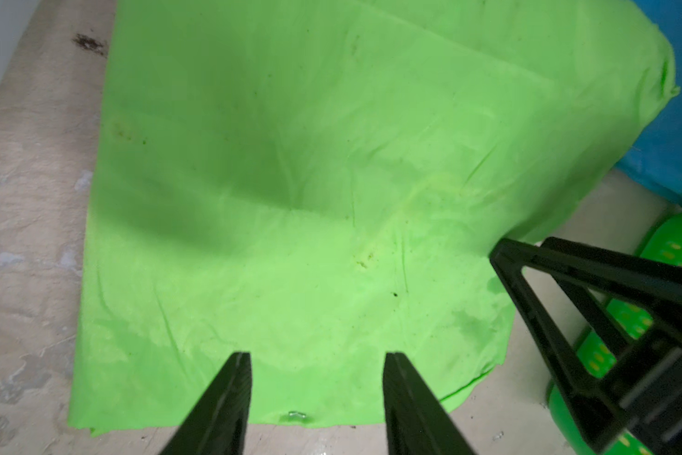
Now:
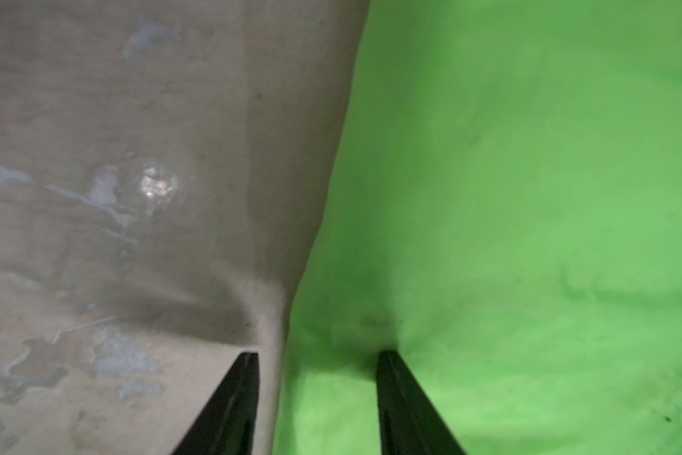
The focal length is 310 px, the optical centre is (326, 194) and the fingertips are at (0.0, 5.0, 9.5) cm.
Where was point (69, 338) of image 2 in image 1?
[51, 351]
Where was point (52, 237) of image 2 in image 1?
[39, 289]
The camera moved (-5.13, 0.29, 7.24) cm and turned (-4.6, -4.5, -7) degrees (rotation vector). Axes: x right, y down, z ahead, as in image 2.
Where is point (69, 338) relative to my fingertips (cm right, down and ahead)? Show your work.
Match in image 1: (51, 351)
Lens distortion: small, but non-square pixels can throw off triangulation
Depth by eye ≈ 9.2 cm
Right of the camera ≈ -7.6 cm
Down from the camera ≈ 4.0 cm
Offset = (right, down, depth) - fingertips = (-7.6, 4.0, 9.2) - (0.0, 5.0, 9.5) = (-7.6, -1.0, -0.3) cm
Between the fingers? no
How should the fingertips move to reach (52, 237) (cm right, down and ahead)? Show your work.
Match in image 1: (39, 289)
Lens distortion: small
Corrected for the turn = (39, 289) rotated by (4.6, 4.5, 7) degrees = (78, 226)
Disparity in x = 78 - 52 = 26 px
Pixels from centre = 78 - 326 = -248 px
Depth = (focal length · move right - pixels from centre · move ahead) / disparity = (310 · (-5.13) - (-248) · 7.24) / 26 = (-1590.3 - (-1795.52)) / 26 = 205.22 / 26 = 7.9 cm
Right of the camera = (x - centre x) · depth / focal length = (52 - 326) · 7.9 / 310 = -7.0 cm
Down from the camera = (y - centre y) · depth / focal length = (237 - 194) · 7.9 / 310 = 1.1 cm
Offset = (right, down, depth) - fingertips = (-7.0, 1.1, 7.9) - (0.0, 5.0, 9.5) = (-7.0, -3.9, -1.6) cm
Between the fingers? no
